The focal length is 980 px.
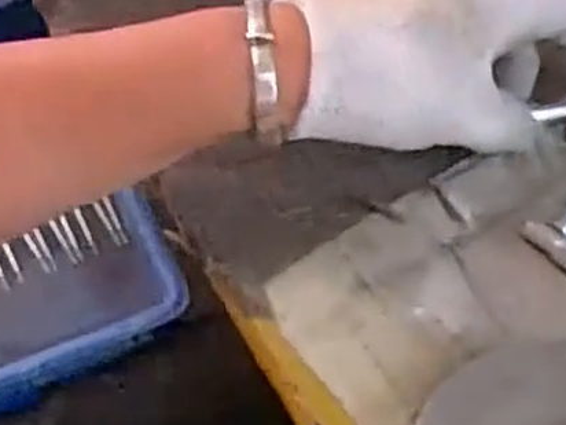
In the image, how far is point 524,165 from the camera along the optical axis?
0.429m

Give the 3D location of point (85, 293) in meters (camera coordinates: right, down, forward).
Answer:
(-0.151, 0.063, 0.754)

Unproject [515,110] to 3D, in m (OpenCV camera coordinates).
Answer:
(0.100, -0.043, 0.424)

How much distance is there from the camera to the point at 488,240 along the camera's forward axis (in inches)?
16.37

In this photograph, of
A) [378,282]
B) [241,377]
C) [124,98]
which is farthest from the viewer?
[241,377]

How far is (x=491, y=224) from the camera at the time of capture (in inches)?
16.50

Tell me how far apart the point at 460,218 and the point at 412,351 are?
6.6 cm

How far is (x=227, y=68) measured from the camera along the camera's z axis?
0.365 meters

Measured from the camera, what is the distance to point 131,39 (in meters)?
0.372

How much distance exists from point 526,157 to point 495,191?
0.070 ft

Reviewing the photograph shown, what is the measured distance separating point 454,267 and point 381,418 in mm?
77

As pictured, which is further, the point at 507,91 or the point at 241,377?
the point at 241,377

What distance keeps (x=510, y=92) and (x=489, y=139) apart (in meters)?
0.021

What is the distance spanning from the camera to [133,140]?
1.215 feet

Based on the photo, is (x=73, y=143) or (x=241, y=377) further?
(x=241, y=377)

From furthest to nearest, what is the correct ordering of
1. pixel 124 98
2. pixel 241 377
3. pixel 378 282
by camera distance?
pixel 241 377 > pixel 378 282 > pixel 124 98

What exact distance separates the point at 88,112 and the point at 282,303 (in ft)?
0.351

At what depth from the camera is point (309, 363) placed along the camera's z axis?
0.386 meters

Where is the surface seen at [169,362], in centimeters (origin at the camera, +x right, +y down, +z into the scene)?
(-6.7, 8.9, 57.9)

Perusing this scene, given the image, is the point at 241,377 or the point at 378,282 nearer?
the point at 378,282

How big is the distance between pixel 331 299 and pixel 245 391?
0.611ft

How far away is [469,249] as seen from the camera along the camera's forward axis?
414mm

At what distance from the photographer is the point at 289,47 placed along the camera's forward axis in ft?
1.180
